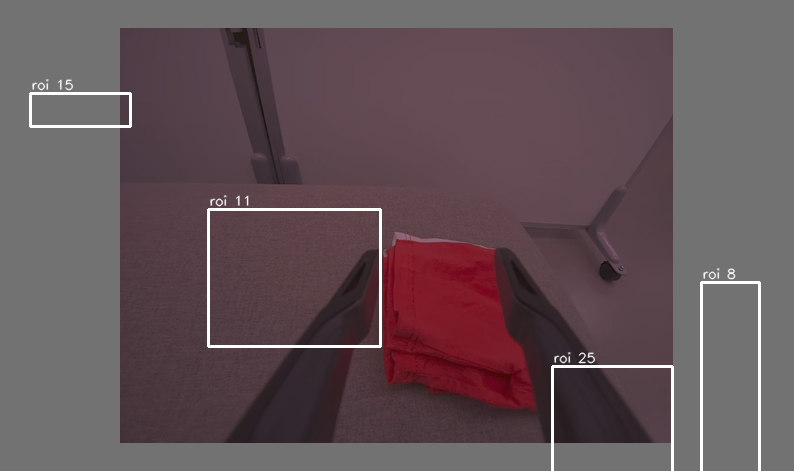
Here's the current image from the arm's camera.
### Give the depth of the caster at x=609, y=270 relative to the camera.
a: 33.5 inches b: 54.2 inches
a: 33.5 inches

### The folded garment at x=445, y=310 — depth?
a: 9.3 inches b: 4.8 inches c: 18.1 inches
a: 9.3 inches

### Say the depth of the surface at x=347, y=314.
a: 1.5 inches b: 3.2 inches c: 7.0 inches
b: 3.2 inches

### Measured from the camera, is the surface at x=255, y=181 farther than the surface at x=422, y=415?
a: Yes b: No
a: Yes

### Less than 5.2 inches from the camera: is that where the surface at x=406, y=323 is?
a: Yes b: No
b: No

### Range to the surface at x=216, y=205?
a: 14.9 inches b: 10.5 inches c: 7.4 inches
a: 14.9 inches

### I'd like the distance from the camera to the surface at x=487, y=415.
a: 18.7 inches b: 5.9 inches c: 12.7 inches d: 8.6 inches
d: 8.6 inches

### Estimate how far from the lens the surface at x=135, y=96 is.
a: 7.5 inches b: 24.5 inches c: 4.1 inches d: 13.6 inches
b: 24.5 inches

